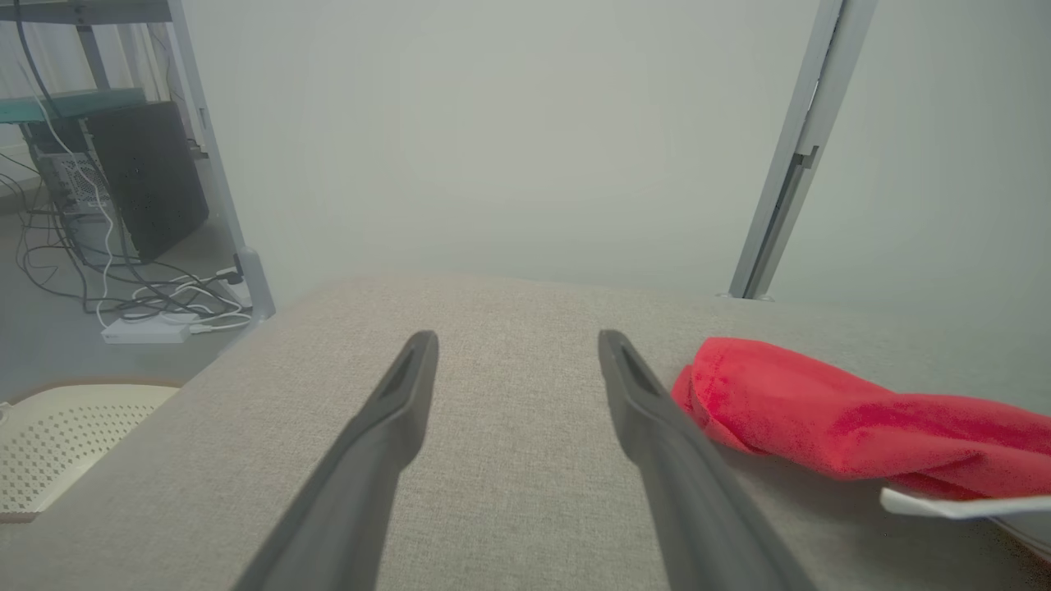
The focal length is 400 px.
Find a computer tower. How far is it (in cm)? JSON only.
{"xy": [129, 138], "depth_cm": 121.9}
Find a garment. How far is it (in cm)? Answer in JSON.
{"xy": [775, 403], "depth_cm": 22.6}
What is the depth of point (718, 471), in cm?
6.6
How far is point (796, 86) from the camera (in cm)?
56.8
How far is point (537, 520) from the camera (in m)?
0.204
